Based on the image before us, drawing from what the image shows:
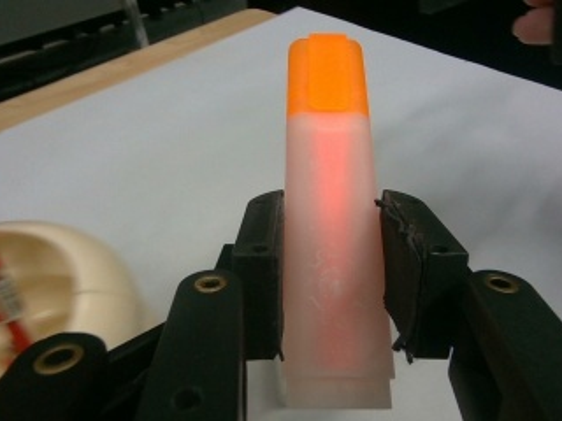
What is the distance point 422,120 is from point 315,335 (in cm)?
31.0

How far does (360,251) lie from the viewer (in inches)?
3.34

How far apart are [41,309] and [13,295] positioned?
17 millimetres

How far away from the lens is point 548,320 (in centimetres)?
5.9

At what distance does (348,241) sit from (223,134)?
273mm

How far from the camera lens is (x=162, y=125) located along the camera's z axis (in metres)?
0.353

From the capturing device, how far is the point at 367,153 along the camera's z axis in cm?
9.7

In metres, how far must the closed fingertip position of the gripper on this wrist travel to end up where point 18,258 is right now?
0.121

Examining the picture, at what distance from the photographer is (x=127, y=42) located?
6.340 feet

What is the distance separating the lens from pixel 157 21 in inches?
83.49

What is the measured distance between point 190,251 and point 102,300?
0.436 feet

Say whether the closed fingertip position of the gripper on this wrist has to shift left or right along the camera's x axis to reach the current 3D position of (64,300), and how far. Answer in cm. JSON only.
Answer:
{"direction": "left", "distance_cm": 10.3}

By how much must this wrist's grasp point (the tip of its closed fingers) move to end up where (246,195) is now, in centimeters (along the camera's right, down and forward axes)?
(-4.0, -1.9, 17.4)

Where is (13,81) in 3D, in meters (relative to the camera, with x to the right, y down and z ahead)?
(-1.157, -0.559, 1.689)

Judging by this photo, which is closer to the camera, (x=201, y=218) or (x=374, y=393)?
(x=374, y=393)

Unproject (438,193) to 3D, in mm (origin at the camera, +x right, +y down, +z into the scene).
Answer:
(117, -12, 278)

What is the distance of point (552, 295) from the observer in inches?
8.59

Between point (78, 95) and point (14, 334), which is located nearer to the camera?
point (14, 334)

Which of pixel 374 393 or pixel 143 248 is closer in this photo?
pixel 374 393

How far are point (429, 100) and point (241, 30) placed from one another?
0.290m

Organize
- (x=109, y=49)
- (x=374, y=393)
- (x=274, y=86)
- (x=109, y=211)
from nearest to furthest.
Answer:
(x=374, y=393) < (x=109, y=211) < (x=274, y=86) < (x=109, y=49)

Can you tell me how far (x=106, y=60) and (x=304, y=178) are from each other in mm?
2037

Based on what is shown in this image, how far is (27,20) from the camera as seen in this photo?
4.680 feet

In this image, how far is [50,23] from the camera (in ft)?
4.849

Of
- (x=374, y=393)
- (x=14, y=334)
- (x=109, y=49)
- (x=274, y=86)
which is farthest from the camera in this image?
(x=109, y=49)

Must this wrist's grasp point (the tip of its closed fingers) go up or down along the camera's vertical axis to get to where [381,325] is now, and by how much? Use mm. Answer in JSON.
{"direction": "down", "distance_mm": 17}

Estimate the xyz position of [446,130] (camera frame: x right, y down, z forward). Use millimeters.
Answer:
(147, -71, 331)
